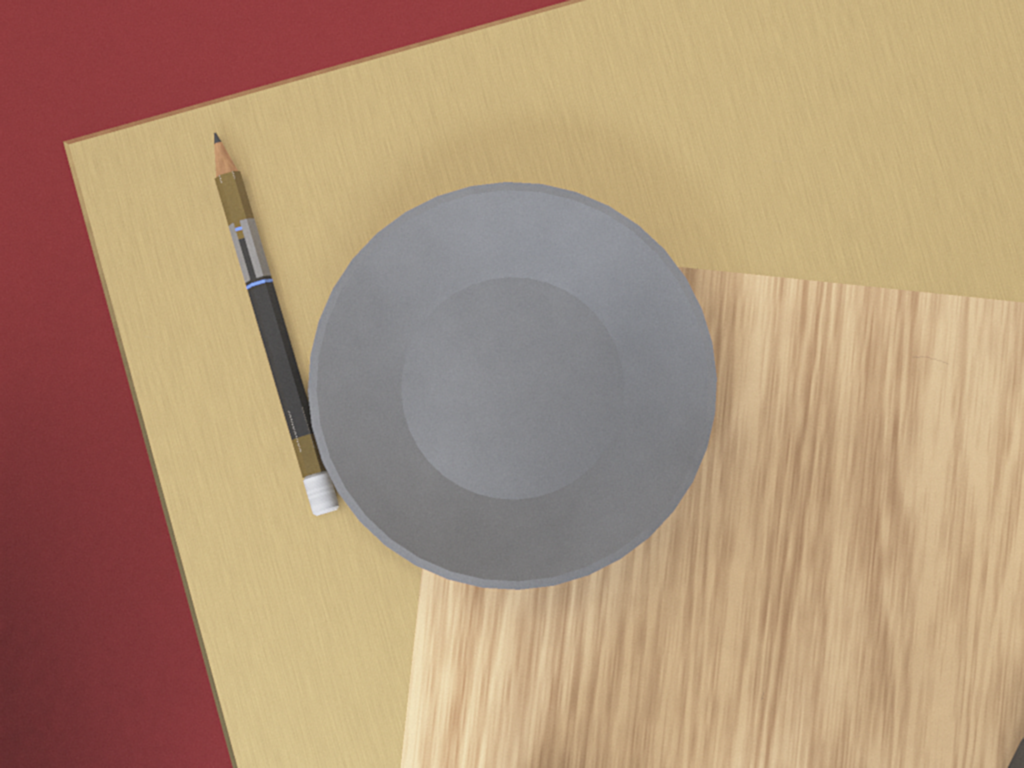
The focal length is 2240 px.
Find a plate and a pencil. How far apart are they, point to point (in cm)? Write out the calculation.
Plate: pixel (512, 385), depth ≈ 81.0 cm
Pencil: pixel (273, 331), depth ≈ 80.7 cm
Gap in the image plane ≈ 8.8 cm
Depth gap = 81.0 - 80.7 = 0.3 cm
Total distance = √(gap in the image plane² + depth gap²) = √(8.8² + 0.3²) = 8.8 cm
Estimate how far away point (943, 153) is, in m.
0.819
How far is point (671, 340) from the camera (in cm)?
79.9
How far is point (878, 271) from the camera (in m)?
0.816
